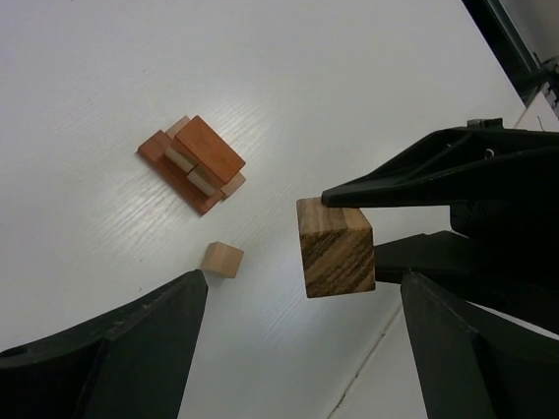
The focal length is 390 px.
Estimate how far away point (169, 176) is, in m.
0.38
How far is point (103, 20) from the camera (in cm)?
37.2
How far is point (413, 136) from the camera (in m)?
0.57
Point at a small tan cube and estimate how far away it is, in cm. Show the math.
Pixel: (223, 260)
Opposite edges: (205, 254), (238, 266)
Apparent span = sqrt((238 - 205)**2 + (266 - 254)**2) = 35 px
Real span ~ 3.6 cm
Depth = focal length * real span / apparent span = 390 * 3.6 / 35 = 40.1 cm
